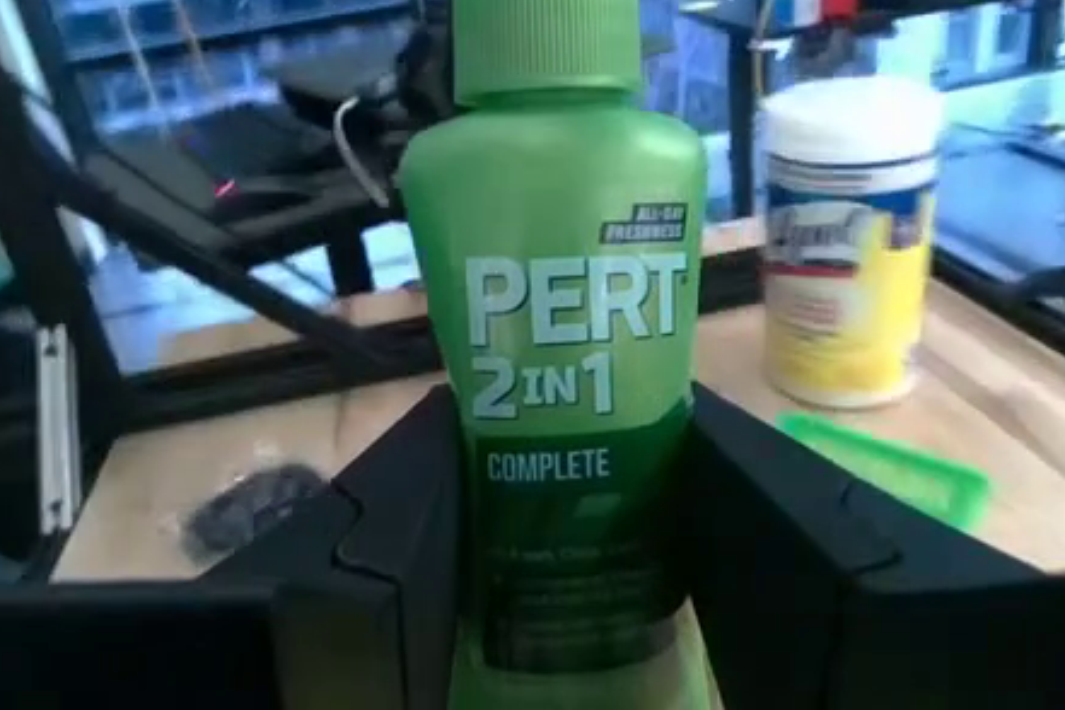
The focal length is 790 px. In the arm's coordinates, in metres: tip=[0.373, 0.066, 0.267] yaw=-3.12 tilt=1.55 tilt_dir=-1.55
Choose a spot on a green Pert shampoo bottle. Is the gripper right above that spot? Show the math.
Green Pert shampoo bottle: pixel (551, 182)
Where the gripper would land: (576, 409)
Error right in the picture ≈ 0.002 m
Error up in the picture ≈ -0.016 m (as if seen from straight overhead; perspective puts the point's pixel above the landing spot)
Picture right, in the arm's axes = (cos(yaw), sin(yaw)) = (cos(-3.12), sin(-3.12)) = (-1.000, -0.022)
Picture up, in the arm's axes = (-sin(yaw), cos(yaw)) = (0.022, -1.000)
Move = error right * picture right + error up * picture up = 0.002 * (-1.000, -0.022) + (-0.016) * (0.022, -1.000) = (-0.002, 0.016) m
Goal = tip + move = (0.373, 0.066) + (-0.002, 0.016) = (0.371, 0.082) m
Distance to move = sqrt((-0.002)^2 + 0.016^2) = 0.016 m
Lined up (within 0.02 m)? 0.016 < 0.02, so yes
